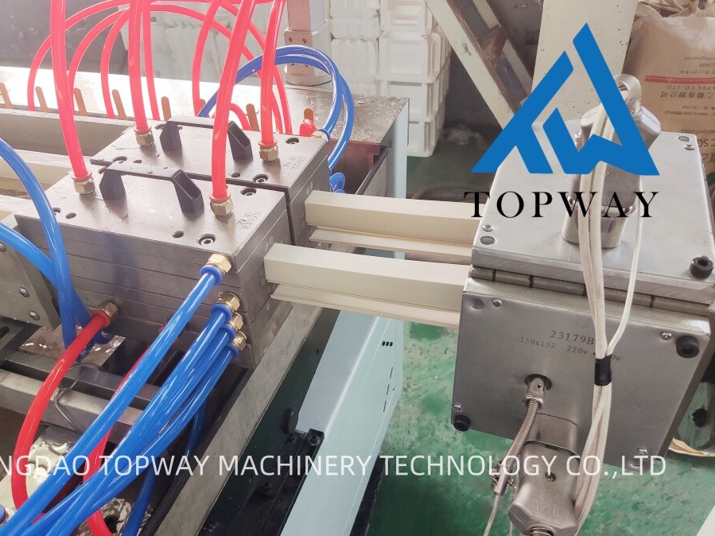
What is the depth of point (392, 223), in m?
0.609
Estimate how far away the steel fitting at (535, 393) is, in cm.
42.7
